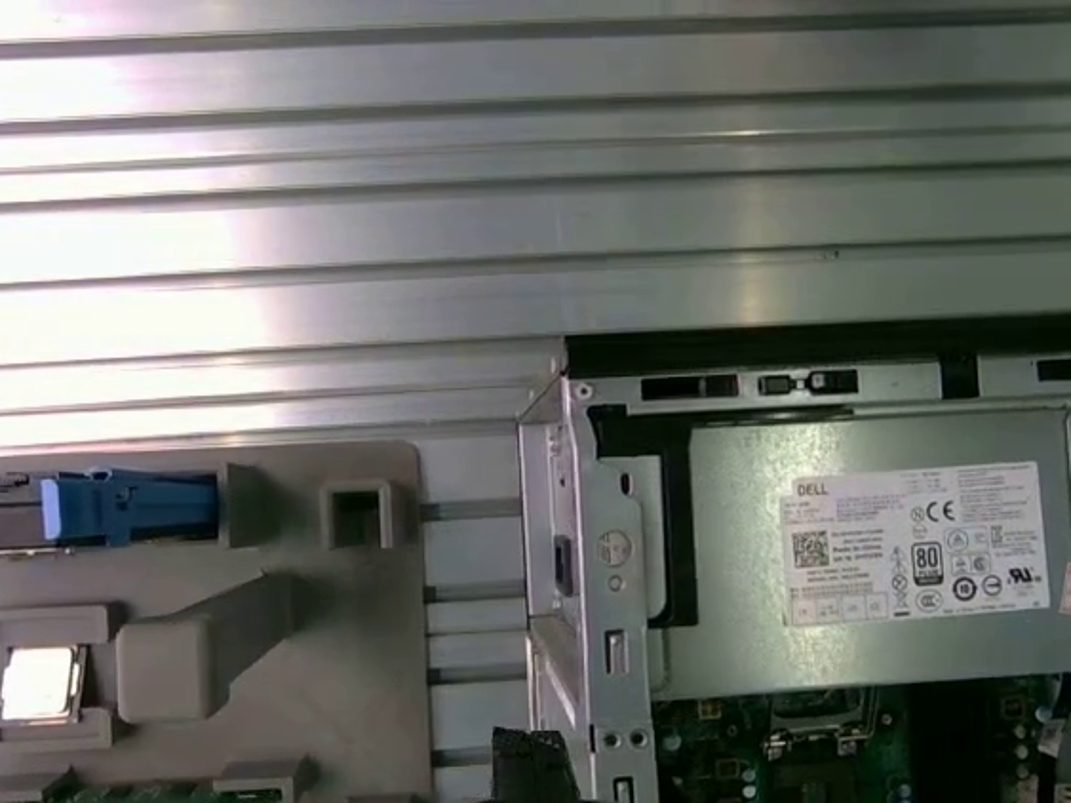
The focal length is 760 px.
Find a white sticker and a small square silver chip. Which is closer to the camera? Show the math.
White sticker: at (885, 552), depth: about 21.2 cm
Small square silver chip: at (38, 687), depth: about 34.0 cm
Comparison: 21.2 < 34.0
Closer to the camera: white sticker
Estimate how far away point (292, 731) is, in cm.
35.4
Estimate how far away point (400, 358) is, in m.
0.37
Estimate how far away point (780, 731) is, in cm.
34.6
